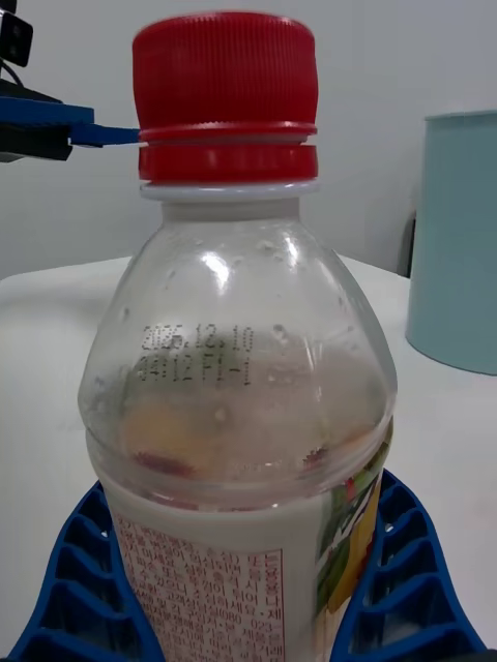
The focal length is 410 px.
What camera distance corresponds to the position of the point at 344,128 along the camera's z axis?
1540 mm

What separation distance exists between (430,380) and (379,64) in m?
1.577

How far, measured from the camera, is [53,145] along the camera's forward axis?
18.15 inches

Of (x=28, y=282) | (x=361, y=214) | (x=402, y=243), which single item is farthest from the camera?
(x=402, y=243)

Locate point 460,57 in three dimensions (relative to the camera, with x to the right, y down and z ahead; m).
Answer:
(0.879, -1.131, 1.636)

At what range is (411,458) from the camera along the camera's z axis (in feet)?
0.931

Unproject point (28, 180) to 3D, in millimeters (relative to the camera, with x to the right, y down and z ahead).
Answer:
(-616, -440, 1147)

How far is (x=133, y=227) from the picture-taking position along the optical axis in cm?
131.8

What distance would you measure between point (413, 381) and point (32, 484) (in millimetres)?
324

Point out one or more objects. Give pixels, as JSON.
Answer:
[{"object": "cap", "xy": [225, 93]}]

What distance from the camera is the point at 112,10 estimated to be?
106.9cm

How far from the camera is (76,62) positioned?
3.540ft

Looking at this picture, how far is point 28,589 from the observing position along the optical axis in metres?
0.212

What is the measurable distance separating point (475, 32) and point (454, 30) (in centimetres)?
12.2

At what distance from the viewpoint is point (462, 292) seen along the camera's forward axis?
0.362m

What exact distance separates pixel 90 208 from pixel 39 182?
152mm

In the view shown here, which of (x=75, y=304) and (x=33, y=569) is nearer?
(x=33, y=569)

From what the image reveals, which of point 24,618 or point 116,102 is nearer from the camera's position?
point 24,618
